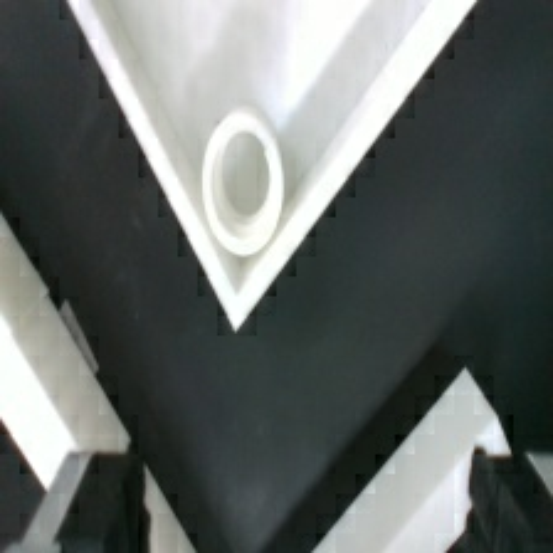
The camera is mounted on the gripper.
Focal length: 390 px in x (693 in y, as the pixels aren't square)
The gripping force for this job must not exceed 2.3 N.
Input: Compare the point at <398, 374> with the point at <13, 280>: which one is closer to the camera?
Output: point at <13, 280>
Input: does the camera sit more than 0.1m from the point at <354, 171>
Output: Yes.
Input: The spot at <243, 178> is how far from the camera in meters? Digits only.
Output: 0.178
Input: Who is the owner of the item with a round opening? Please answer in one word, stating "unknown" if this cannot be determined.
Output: Unknown
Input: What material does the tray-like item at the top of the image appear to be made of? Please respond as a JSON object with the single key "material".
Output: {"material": "plastic"}
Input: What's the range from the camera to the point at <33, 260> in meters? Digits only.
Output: 0.183
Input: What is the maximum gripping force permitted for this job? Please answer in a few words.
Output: No more than 2.3 N
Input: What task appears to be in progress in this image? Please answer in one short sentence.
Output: The gripper appears to be placing a ring in a tray or retrieving it from there.
